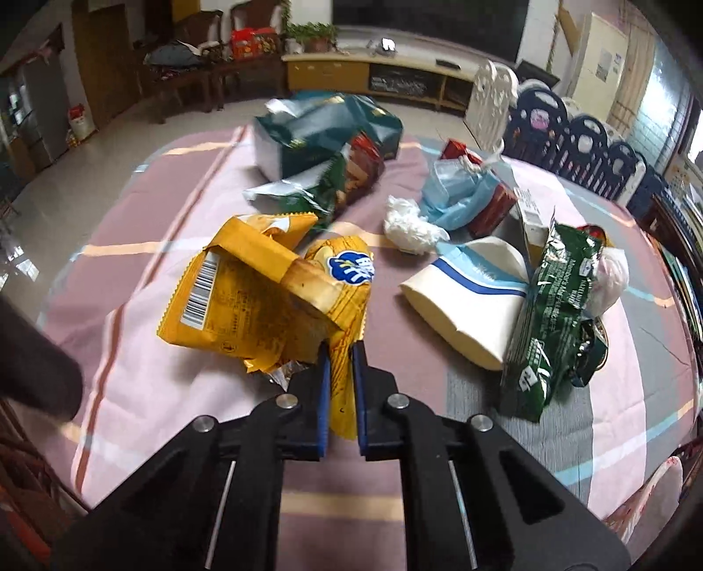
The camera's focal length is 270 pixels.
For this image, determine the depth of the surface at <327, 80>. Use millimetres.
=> 1659
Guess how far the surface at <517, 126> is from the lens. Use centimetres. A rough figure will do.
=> 103
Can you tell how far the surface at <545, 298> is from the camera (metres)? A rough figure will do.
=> 0.13
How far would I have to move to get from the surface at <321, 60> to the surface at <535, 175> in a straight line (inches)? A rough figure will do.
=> 76
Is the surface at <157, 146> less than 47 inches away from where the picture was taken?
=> No
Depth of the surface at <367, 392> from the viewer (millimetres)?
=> 80
